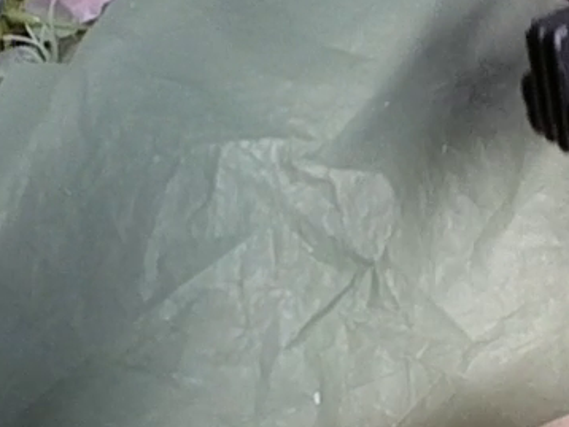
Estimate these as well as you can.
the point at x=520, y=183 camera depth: 14.9 cm
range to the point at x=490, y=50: 16.5 cm
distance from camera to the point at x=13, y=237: 13.6 cm
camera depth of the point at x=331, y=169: 14.0 cm
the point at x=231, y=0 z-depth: 16.4 cm
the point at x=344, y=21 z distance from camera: 15.5 cm
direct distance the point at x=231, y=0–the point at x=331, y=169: 6.9 cm
